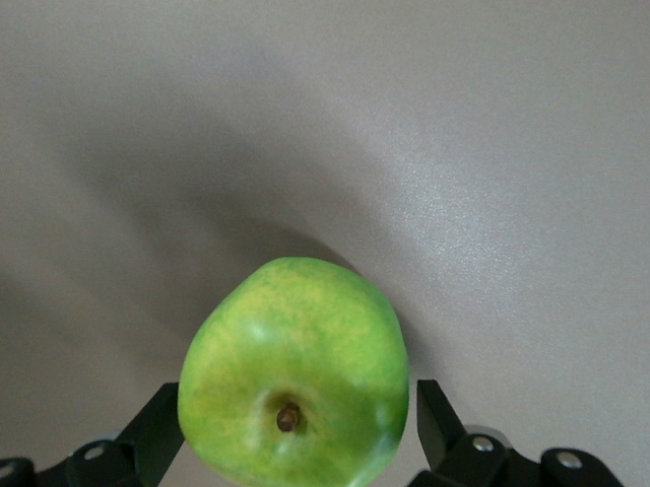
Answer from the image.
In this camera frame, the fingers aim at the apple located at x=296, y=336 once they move up.
